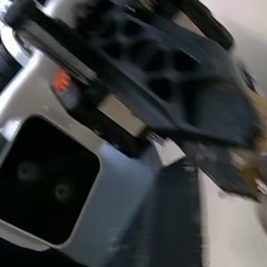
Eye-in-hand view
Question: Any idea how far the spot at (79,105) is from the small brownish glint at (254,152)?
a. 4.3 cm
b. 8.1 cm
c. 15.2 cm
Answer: b

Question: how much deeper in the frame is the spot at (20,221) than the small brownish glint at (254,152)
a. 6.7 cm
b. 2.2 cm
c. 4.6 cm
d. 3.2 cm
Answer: a

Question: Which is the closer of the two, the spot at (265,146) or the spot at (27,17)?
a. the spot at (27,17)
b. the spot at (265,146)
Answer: b

